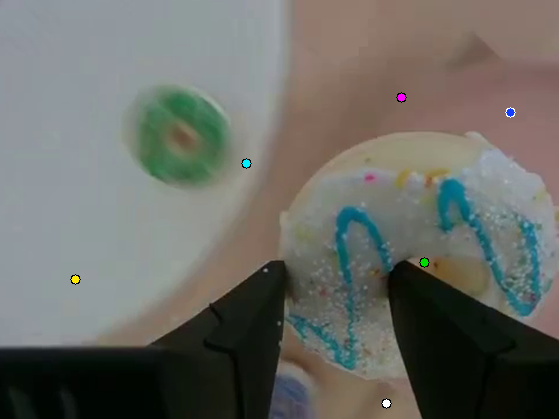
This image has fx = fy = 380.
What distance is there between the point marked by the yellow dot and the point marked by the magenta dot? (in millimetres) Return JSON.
{"estimate_mm": 206}
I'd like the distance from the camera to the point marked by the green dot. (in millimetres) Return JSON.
{"estimate_mm": 96}
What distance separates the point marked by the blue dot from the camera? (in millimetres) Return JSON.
{"estimate_mm": 187}
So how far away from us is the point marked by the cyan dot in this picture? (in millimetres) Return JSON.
{"estimate_mm": 202}
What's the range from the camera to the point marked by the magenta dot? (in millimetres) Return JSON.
{"estimate_mm": 194}
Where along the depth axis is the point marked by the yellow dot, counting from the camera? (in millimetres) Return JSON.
{"estimate_mm": 219}
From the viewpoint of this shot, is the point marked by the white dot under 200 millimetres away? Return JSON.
{"estimate": false}
